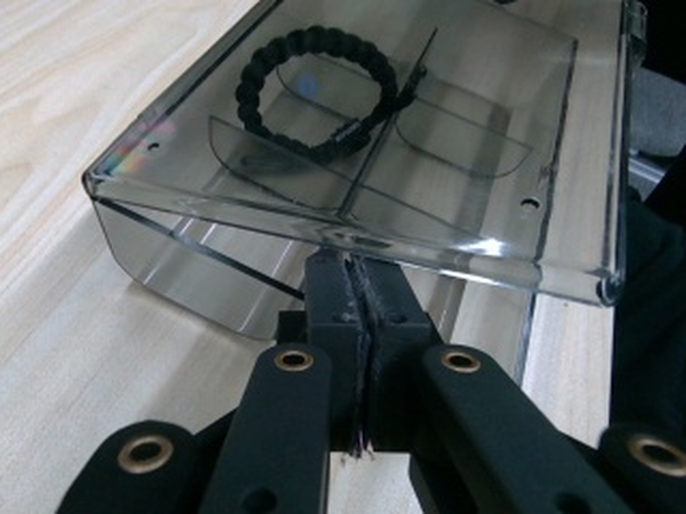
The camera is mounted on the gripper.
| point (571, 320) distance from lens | 19.3cm |
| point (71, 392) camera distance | 13.5cm |
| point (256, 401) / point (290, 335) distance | 2.6cm |
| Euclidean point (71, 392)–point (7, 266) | 5.2cm |
